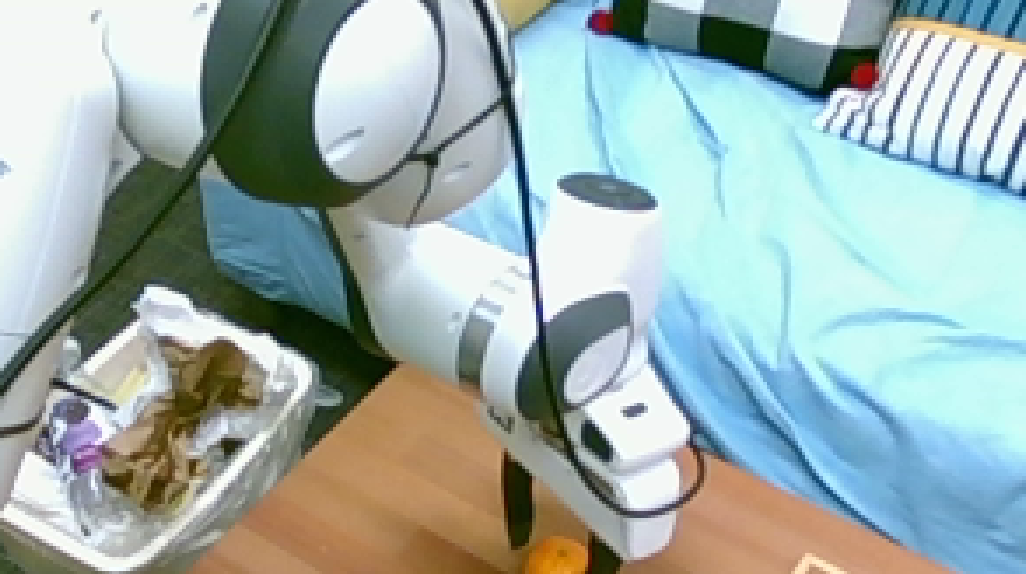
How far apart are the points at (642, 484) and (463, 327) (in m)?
0.187
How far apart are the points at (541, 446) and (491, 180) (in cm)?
42.1
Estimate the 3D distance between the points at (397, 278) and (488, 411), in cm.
24.9
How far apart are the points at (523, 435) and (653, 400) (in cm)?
12.8
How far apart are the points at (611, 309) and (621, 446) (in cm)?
11.6
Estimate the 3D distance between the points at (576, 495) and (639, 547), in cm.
7.0
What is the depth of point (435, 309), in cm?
89.9
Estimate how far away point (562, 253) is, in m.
0.896
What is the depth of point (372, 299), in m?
0.905
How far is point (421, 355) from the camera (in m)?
0.915
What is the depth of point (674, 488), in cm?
99.6
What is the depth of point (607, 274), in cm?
89.9
